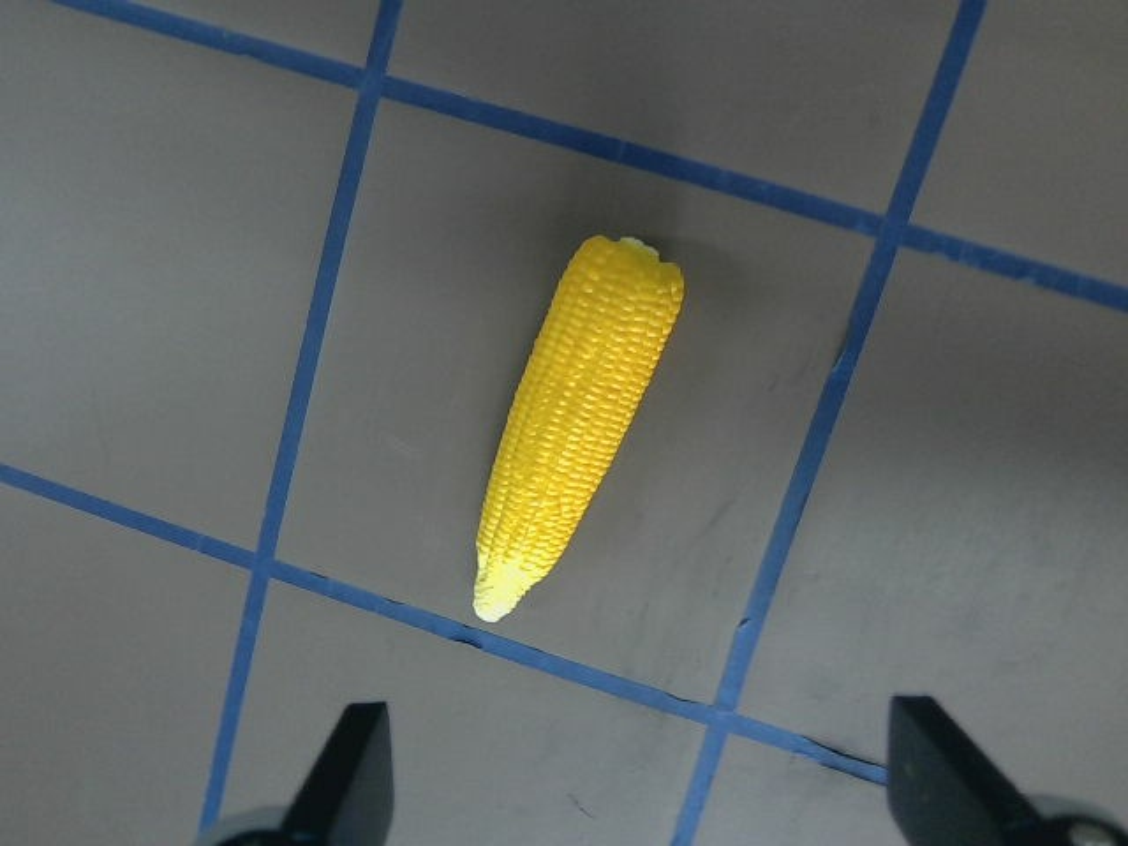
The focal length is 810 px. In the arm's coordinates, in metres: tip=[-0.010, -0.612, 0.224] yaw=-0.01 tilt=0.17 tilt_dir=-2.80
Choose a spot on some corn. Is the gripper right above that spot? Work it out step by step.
Corn: pixel (612, 312)
Spot straight below the gripper: (672, 472)
Error right in the image ≈ -0.023 m
Error up in the image ≈ 0.075 m
Image right, in the arm's axes = (cos(yaw), sin(yaw)) = (cos(-0.01), sin(-0.01)) = (1.000, -0.010)
Image up, in the arm's axes = (-sin(yaw), cos(yaw)) = (0.010, 1.000)
Move = error right × image right + error up × image up = -0.023 × (1.000, -0.010) + 0.075 × (0.010, 1.000) = (-0.022, 0.075) m
New position = tip + move = (-0.010, -0.612) + (-0.022, 0.075) = (-0.032, -0.537) m
Distance to move = √((-0.022)² + 0.075²) = 0.078 m
Lined up (within 0.02 m)? 0.078 ≥ 0.02, so no
